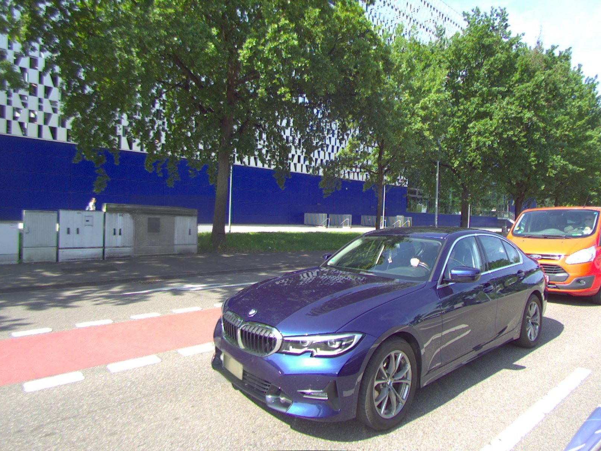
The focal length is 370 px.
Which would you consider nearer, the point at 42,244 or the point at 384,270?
the point at 384,270

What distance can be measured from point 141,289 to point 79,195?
19.3 metres

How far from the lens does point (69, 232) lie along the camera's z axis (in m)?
11.0

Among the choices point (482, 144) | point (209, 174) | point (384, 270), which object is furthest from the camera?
point (482, 144)

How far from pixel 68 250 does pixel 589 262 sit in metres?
12.9

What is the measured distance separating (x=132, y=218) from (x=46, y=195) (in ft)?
48.5

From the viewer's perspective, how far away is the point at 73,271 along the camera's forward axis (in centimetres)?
971

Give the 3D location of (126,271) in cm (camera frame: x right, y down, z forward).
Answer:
(-460, 116, 1005)

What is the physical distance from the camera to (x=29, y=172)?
2238cm

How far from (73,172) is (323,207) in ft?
70.0

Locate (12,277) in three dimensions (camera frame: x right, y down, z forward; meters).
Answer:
(-6.59, 1.13, 8.74)

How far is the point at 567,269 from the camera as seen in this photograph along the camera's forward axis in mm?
6887

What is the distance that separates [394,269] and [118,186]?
24635 mm

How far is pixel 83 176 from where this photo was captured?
2411 centimetres

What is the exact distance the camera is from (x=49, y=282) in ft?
27.5

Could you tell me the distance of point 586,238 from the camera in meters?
7.06

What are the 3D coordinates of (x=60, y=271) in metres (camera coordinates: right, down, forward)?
(-6.08, 1.12, 9.67)

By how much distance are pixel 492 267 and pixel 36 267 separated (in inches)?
429

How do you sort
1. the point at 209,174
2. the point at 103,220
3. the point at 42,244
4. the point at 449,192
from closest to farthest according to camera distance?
the point at 42,244
the point at 103,220
the point at 209,174
the point at 449,192

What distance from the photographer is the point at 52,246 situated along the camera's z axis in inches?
427

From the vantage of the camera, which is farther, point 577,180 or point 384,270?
point 577,180

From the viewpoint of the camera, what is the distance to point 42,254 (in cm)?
1072

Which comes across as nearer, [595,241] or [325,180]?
[595,241]
